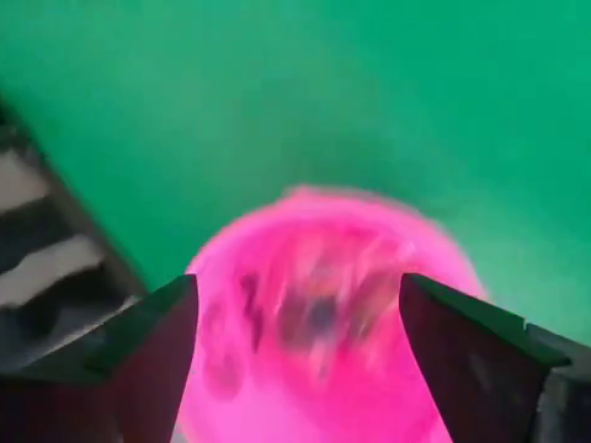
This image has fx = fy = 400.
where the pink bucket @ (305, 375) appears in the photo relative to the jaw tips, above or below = below
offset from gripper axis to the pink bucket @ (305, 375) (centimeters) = 1.2 right, 11.6 down
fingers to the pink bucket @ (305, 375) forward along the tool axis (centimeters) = 9.6
